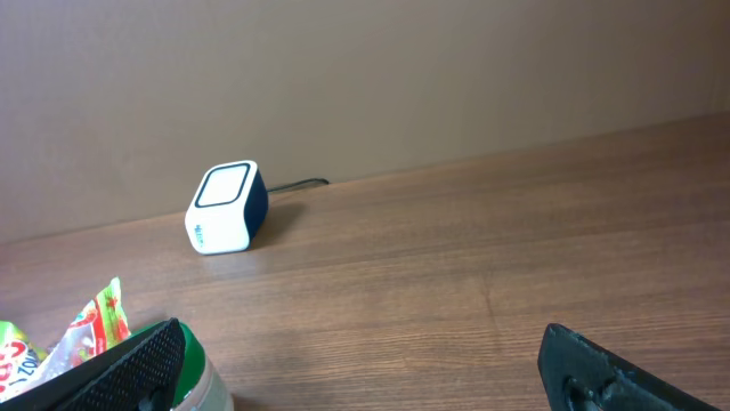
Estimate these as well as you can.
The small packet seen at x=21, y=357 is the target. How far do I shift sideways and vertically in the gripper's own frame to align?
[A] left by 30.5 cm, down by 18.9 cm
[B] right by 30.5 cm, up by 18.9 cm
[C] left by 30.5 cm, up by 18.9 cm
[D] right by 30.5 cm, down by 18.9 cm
[A] left by 30.5 cm, down by 18.9 cm
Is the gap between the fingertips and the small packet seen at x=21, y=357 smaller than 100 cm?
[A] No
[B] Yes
[B] Yes
